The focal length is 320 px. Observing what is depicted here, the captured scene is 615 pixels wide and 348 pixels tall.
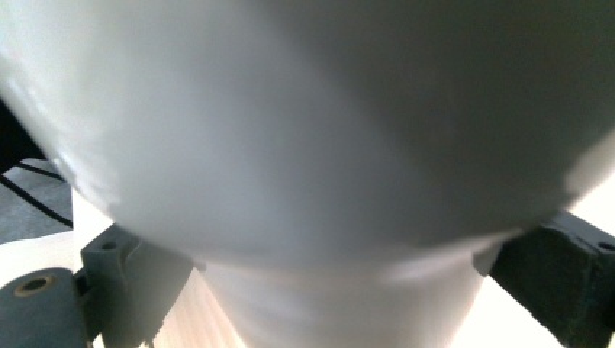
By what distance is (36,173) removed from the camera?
60.56 inches

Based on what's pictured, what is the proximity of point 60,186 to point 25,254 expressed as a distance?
142.3 centimetres

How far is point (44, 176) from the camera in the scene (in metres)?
1.516

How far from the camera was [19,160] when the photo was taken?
131.5 cm

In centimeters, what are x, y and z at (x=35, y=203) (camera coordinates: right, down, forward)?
(-46.4, 5.2, 53.5)

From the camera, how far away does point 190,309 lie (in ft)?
0.609

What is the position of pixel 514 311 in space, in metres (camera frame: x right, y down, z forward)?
(0.106, 0.070, 0.160)

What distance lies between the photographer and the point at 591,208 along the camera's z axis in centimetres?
20.4

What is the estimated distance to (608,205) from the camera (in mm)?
205

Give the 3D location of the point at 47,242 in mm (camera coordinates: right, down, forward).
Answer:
(-274, 73, 330)

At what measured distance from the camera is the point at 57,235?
34.0 centimetres

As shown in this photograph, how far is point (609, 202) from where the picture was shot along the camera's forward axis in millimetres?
207

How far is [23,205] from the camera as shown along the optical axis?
1384 millimetres
